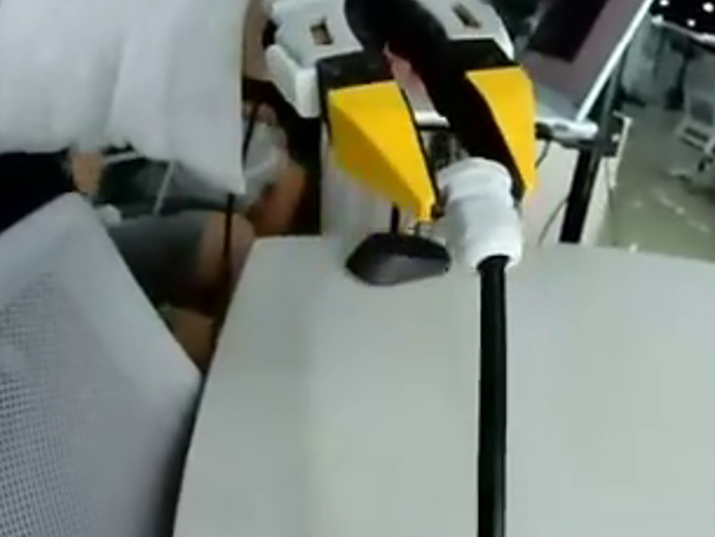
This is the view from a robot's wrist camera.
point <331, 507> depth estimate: 25.0 centimeters
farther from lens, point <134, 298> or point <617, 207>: Point <617, 207>
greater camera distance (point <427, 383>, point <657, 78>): Point <657, 78>
